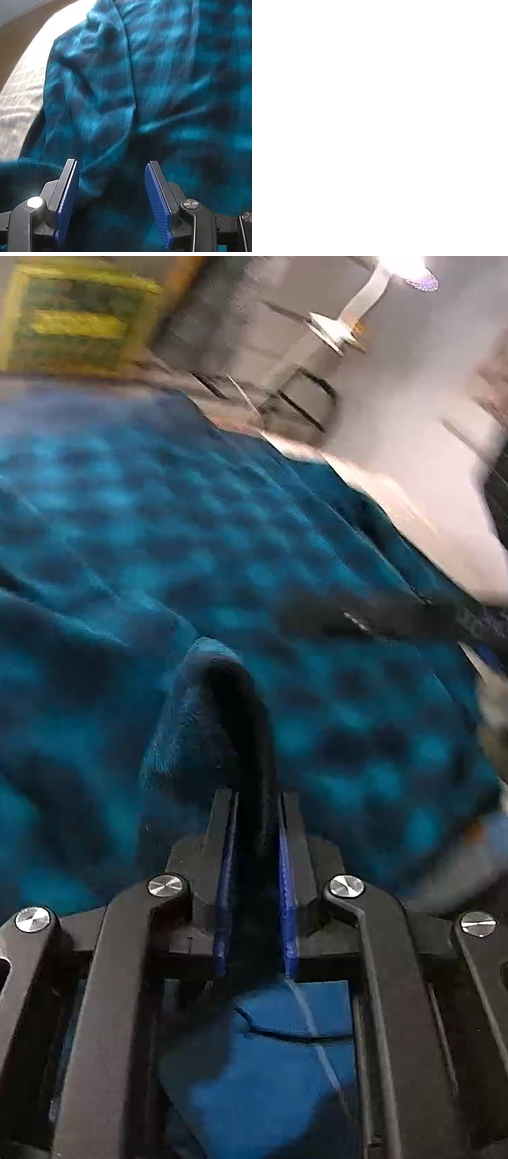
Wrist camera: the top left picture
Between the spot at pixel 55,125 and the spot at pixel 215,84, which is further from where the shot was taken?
The spot at pixel 55,125 is the farther one.
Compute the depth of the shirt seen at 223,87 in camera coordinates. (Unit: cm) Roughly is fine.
It's roughly 20 centimeters from the lens.
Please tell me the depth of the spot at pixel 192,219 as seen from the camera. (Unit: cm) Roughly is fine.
Looks like 7 centimeters.
